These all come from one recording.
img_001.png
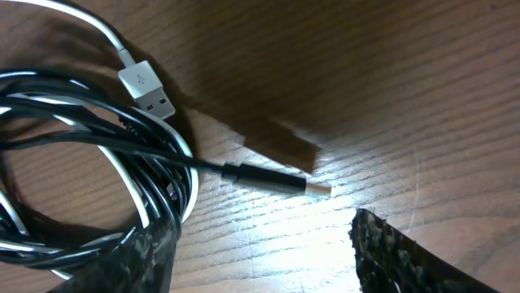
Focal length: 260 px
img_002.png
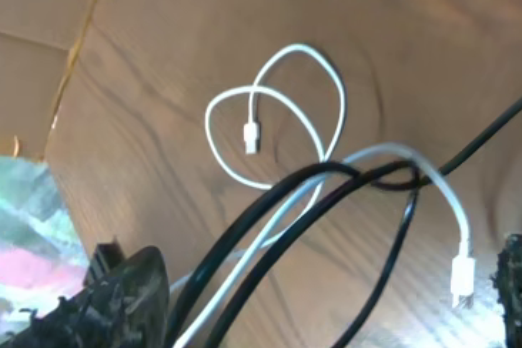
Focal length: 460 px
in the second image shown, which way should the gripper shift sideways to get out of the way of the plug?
left
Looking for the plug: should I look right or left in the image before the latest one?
left
